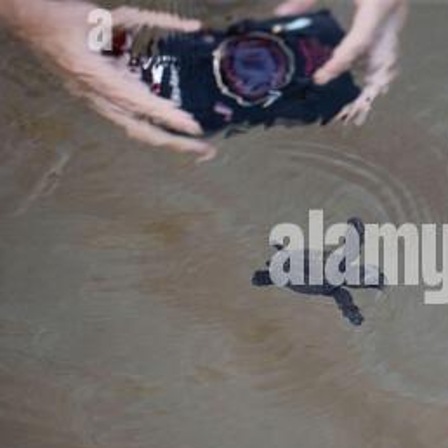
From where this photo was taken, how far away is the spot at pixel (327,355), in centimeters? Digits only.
67.6
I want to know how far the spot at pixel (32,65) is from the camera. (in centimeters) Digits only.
65.7
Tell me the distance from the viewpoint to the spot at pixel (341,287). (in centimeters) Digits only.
67.0
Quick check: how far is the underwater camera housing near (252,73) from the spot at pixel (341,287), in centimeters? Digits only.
12.8
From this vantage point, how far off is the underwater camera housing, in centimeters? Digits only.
65.8
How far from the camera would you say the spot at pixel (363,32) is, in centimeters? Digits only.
66.3
